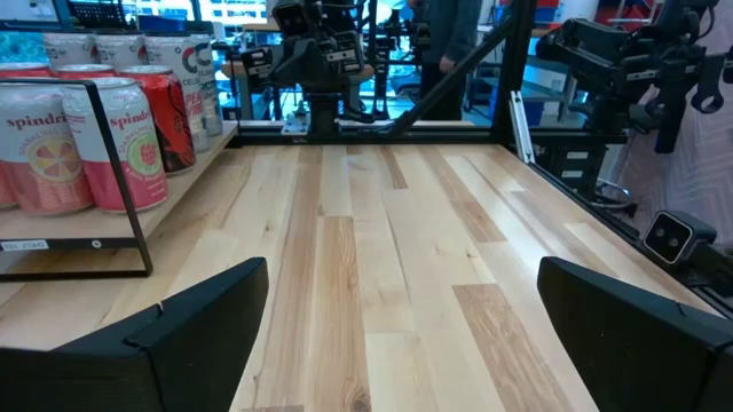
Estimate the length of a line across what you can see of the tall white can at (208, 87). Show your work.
Real span ≈ 15.4 cm
Endpoints: (200, 33), (216, 135)
Span in pixels = sqrt((216 - 200)^2 + (135 - 33)^2) = 103 px
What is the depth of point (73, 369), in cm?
4.6
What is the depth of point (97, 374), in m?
0.049
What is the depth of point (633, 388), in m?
0.074
